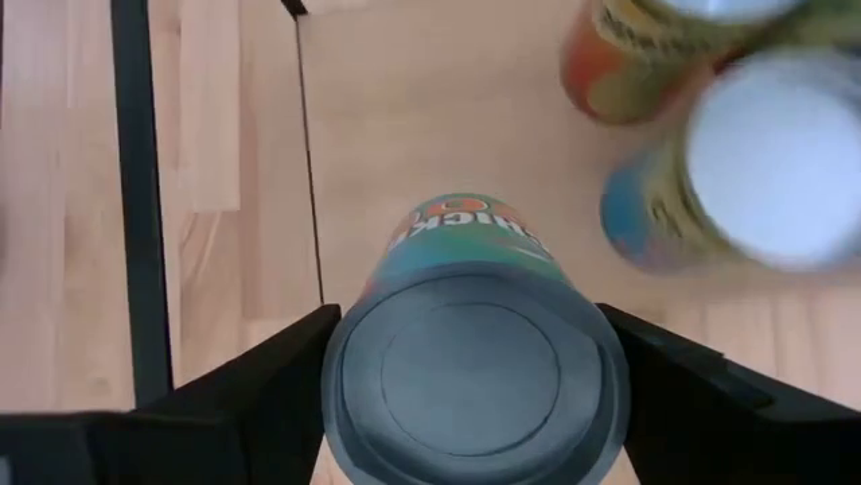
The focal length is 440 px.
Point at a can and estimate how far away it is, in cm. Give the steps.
Position in the image: (476, 390)
Edge pixels: (331, 339), (616, 339)
Span in the image = 616 - 331 = 285 px
True span ≈ 5.5 cm
Distance = focal length * true span / span in the image = 440 * 5.5 / 285 = 8.5 cm
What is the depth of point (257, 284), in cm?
30.0
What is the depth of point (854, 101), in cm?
13.9
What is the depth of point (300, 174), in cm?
30.3
